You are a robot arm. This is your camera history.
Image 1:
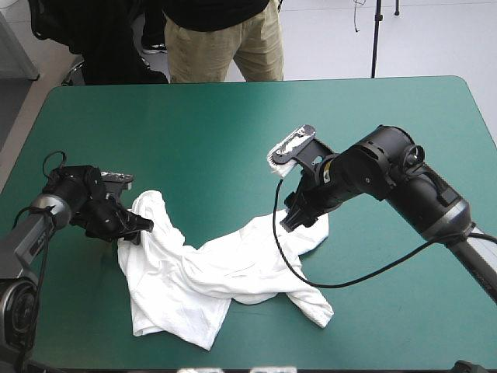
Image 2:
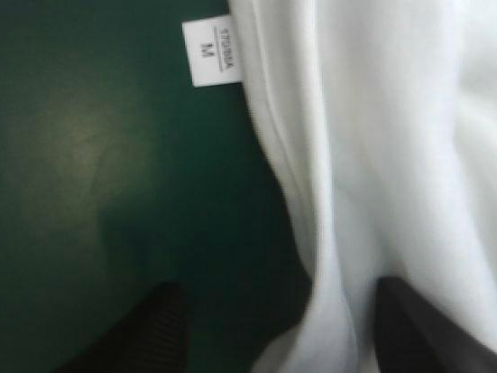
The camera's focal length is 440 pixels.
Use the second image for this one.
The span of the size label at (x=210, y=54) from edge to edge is 0.4 inches.
